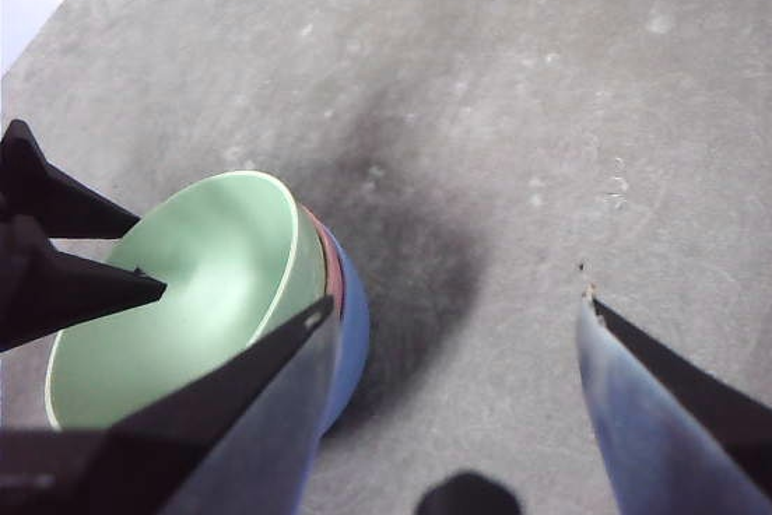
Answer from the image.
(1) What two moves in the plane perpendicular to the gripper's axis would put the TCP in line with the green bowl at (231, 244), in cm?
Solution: 13.2 left; 9.1 down
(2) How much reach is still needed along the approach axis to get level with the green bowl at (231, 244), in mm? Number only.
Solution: 218
